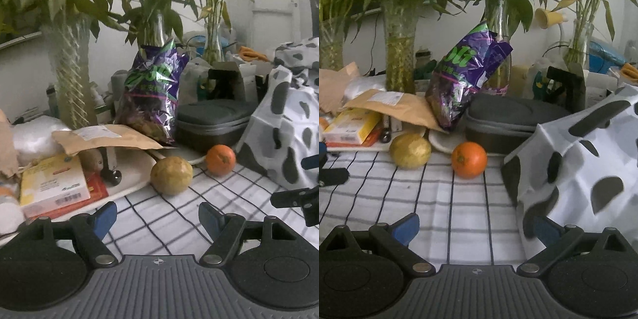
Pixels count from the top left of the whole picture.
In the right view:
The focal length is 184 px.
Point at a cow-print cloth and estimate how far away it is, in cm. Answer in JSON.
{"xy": [602, 172], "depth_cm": 17.2}
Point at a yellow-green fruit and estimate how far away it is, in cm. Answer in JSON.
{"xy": [410, 151], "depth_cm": 24.7}
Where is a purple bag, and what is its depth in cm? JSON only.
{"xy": [466, 81], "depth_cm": 30.2}
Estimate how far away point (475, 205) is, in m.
0.234
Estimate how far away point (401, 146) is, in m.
0.246
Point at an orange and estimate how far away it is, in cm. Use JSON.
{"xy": [469, 160], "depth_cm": 24.1}
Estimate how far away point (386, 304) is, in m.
0.034
